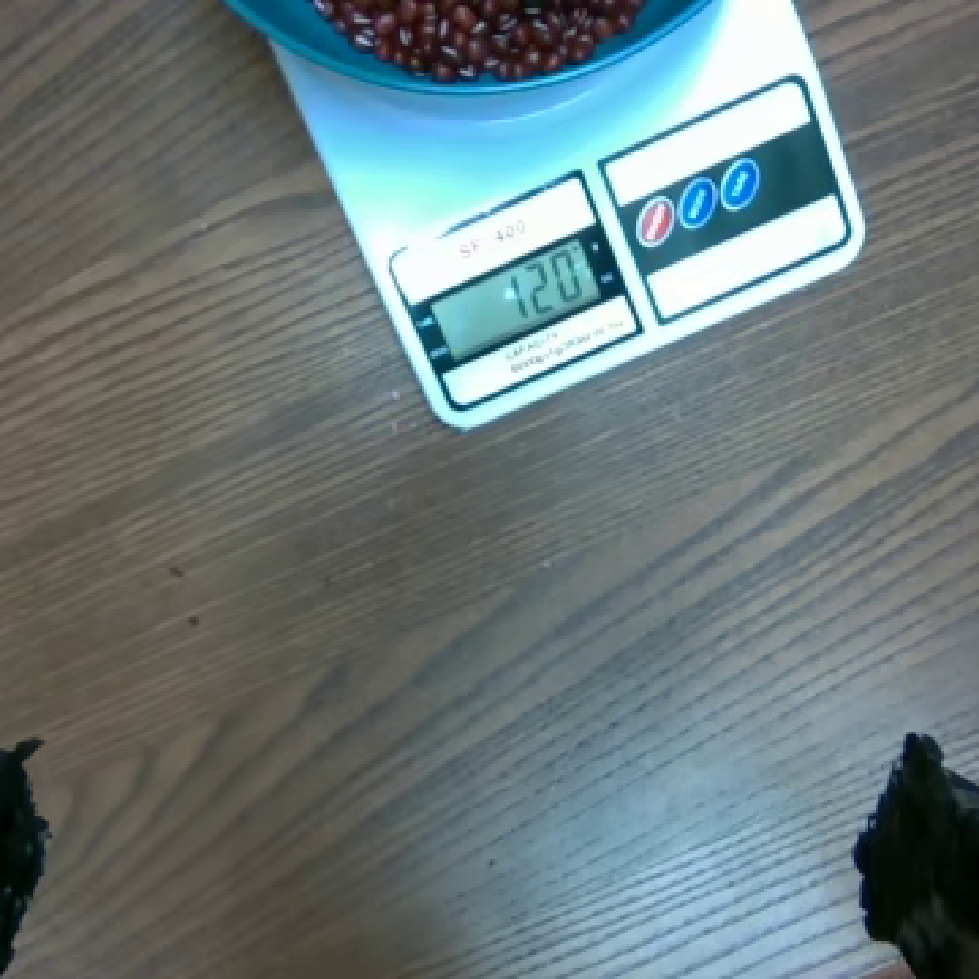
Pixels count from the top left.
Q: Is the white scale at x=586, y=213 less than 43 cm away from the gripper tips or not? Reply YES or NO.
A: YES
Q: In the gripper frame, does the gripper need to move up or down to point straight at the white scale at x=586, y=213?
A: up
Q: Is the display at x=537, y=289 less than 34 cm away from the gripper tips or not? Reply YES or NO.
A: YES
